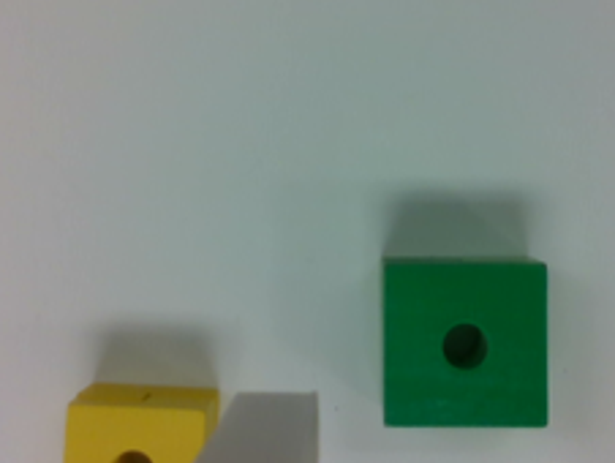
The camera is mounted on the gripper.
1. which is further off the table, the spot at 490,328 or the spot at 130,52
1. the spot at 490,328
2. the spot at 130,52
1. the spot at 490,328
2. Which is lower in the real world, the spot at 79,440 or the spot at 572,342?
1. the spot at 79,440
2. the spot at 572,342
2. the spot at 572,342
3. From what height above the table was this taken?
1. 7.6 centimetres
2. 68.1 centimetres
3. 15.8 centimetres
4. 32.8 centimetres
4. 32.8 centimetres
